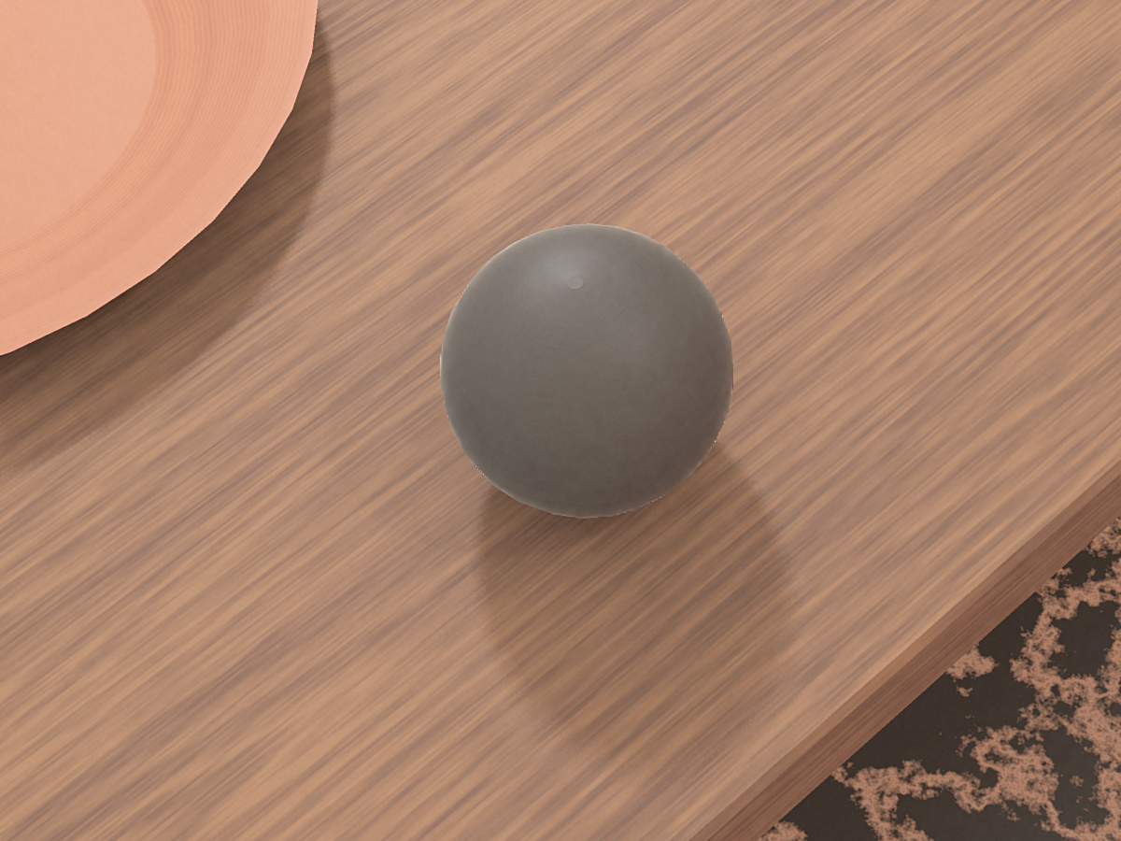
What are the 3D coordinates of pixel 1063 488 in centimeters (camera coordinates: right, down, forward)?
(11.7, 1.6, 46.5)

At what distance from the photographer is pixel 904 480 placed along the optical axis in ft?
1.541

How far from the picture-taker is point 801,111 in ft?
1.755

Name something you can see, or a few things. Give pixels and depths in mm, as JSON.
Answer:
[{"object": "ball", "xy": [587, 370], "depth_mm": 420}]

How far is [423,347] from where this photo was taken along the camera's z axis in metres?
0.503

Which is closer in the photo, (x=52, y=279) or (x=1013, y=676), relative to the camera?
(x=52, y=279)

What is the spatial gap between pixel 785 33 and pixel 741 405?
0.124 m

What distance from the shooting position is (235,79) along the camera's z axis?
0.539 metres

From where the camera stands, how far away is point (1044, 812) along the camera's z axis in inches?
41.50

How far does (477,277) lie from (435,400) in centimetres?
5.7

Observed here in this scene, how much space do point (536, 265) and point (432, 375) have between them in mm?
75

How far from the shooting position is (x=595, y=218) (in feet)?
1.708

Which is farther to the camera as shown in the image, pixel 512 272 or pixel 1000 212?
pixel 1000 212

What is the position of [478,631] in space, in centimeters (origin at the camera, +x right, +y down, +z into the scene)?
(-1.9, 4.8, 45.7)

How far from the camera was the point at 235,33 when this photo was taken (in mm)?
550

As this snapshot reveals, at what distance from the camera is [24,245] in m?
0.525

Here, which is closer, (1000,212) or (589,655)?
(589,655)

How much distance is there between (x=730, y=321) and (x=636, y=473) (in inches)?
3.18
